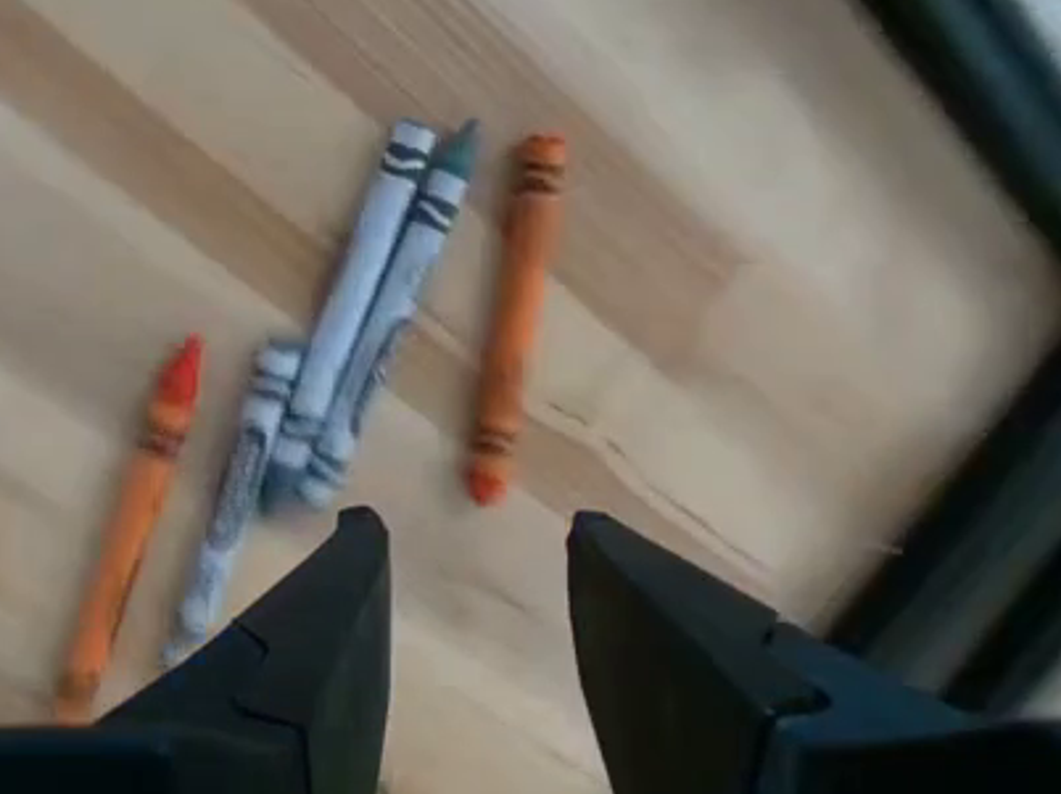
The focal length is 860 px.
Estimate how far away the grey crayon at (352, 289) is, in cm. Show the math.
Real span ≈ 9.0 cm
Edges: (267, 504), (418, 124)
Span in the image = √((418 - 267)² + (504 - 124)²) = 409 px
Depth = focal length · real span / span in the image = 860 · 9.0 / 409 = 18.9 cm
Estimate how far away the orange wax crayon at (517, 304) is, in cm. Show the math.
Real span ≈ 8.6 cm
Edges: (482, 505), (548, 136)
Span in the image = √((548 - 482)² + (505 - 136)²) = 375 px
Depth = focal length · real span / span in the image = 860 · 8.6 / 375 = 19.7 cm
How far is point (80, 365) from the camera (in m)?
0.177
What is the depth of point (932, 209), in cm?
22.5
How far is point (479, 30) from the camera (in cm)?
18.1
